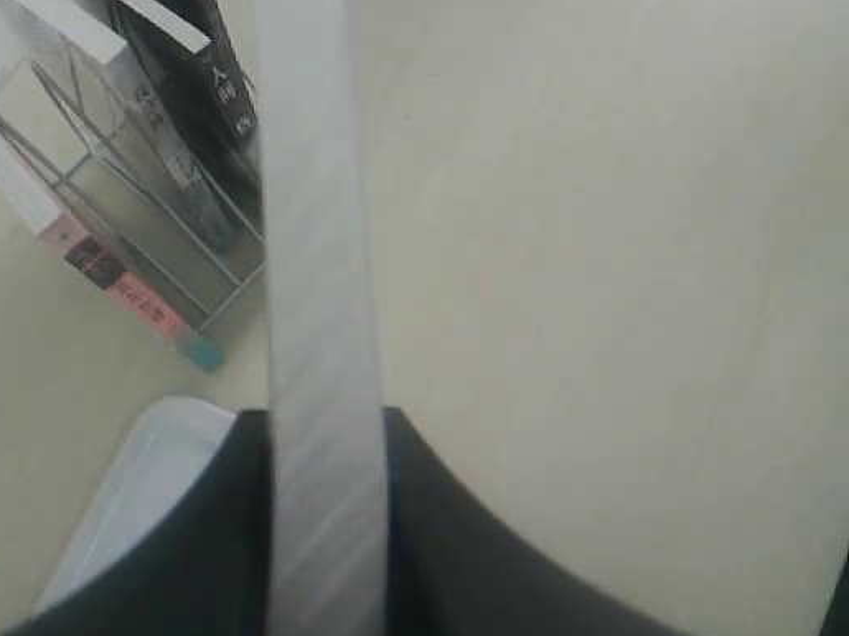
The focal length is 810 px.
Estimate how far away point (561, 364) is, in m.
0.51
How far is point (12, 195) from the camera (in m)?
0.39
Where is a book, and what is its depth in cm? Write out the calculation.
Position in the image: (84, 249)
Edges: (46, 242), (75, 213)
Apparent size = √((75 − 46)² + (242 − 213)²) = 41 px
True size ≈ 1.9 cm
Distance = focal length × true size / apparent size = 810 × 1.9 / 41 = 37.5 cm
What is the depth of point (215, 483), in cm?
9.2
